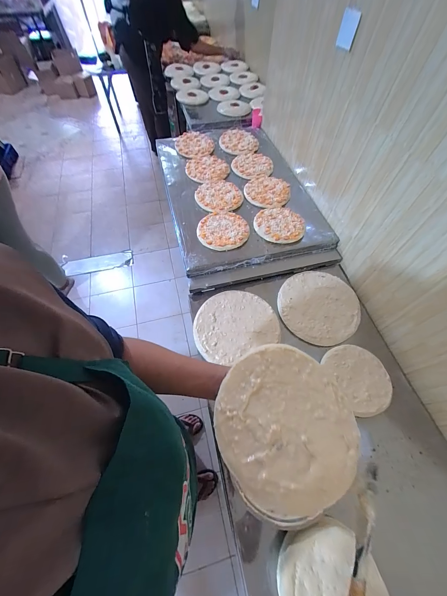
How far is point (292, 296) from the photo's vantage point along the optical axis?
0.858 meters

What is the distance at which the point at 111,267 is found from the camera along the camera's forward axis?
1797 millimetres

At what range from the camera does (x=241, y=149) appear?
1250 millimetres

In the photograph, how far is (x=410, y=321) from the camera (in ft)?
2.317

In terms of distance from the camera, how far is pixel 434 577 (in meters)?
0.607

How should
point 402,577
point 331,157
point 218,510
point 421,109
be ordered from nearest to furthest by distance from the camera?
point 421,109 < point 402,577 < point 331,157 < point 218,510

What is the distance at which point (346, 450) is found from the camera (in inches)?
12.39

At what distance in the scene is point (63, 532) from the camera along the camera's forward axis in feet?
0.507

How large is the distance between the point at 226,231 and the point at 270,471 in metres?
0.770

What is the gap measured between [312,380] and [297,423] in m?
0.065

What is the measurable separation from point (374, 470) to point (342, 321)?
1.809 ft

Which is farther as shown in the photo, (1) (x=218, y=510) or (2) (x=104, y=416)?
(1) (x=218, y=510)

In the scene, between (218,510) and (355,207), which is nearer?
(355,207)

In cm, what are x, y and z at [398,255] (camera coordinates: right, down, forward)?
(50.8, -12.3, 69.5)

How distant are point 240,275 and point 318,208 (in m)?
0.492

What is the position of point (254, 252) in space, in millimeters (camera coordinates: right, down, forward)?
(115, -167, 884)

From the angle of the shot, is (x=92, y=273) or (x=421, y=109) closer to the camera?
(x=421, y=109)

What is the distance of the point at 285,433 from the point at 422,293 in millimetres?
601

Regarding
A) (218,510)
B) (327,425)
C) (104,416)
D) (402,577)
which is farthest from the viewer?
(218,510)

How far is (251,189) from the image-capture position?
1062 mm

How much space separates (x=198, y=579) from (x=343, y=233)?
60.19 inches

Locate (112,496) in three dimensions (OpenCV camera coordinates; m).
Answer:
(-0.085, 0.153, 0.185)

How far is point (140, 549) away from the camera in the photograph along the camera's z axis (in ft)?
0.610
